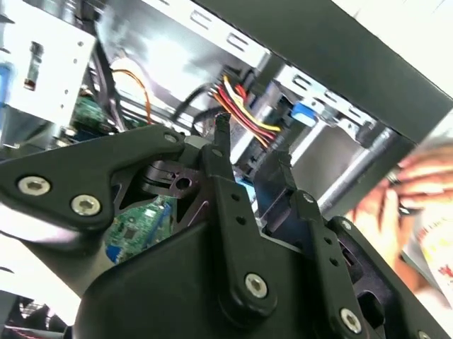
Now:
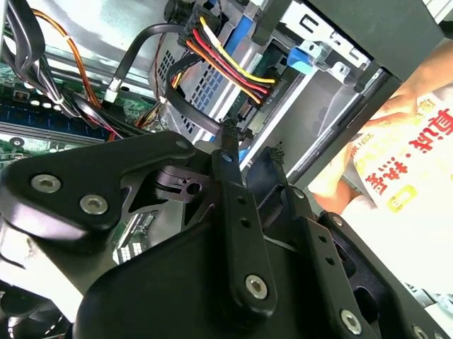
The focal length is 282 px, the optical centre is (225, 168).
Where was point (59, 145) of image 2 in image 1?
hidden
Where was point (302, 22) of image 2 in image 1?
[295, 80]
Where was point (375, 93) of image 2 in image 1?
[386, 151]
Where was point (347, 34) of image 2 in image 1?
[342, 94]
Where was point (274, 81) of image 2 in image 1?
[280, 129]
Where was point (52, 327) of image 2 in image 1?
hidden
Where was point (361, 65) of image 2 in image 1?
[365, 123]
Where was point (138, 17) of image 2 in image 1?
[199, 79]
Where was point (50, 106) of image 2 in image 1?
hidden
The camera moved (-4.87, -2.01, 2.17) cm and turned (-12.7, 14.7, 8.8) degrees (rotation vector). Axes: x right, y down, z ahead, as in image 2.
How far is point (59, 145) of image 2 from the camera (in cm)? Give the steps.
In image 1: hidden, so can't triangulate
Depth ≈ 29.4 cm
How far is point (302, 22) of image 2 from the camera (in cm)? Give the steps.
In image 1: (295, 80)
Lens distortion: small
Corrected for the turn = (295, 80) rotated by (12.7, -14.7, -8.8) degrees = (204, 3)
Parallax in x = 204 − 302 = -98 px
Pixels from centre = 204 − 225 = -21 px
Depth = (focal length × move right − pixels from centre × move ahead) / parallax = (282 × (-4.87) − (-21) × 2.17) / (-98) = (-1373.34 − (-45.57)) / (-98) = -1327.77 / (-98) = 13.5 cm
